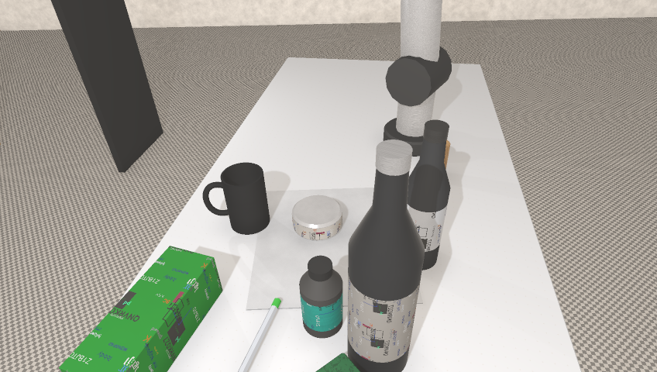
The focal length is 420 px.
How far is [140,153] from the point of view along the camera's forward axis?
2034 mm

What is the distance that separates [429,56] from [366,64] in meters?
0.557

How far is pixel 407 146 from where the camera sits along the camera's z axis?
0.351 m

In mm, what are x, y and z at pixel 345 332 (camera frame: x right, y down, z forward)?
(22, 193, 552)

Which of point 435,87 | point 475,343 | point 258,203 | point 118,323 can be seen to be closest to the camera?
point 118,323

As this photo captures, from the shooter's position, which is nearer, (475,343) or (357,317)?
(357,317)

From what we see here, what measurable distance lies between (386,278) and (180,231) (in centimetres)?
45.2

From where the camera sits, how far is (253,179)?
71.2 centimetres

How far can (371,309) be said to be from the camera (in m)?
0.421

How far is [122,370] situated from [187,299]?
0.107 meters

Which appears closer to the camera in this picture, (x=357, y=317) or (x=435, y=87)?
(x=357, y=317)

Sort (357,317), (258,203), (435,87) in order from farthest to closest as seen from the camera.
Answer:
(435,87) > (258,203) > (357,317)

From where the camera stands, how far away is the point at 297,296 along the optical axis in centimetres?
59.8

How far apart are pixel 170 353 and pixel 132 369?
0.064 meters

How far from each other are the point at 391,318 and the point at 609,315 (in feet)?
3.838

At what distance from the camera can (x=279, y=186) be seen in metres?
0.814

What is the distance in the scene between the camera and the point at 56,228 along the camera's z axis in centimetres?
163.2

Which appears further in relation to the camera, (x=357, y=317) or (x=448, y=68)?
(x=448, y=68)

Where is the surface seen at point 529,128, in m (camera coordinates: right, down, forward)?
(1.048, -0.301, 2.173)

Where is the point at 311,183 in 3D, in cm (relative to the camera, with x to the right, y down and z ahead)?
(-3.4, -0.5, 82.0)

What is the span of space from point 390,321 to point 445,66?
0.572 metres

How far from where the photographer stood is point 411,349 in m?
0.530

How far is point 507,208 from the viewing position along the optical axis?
0.746 meters
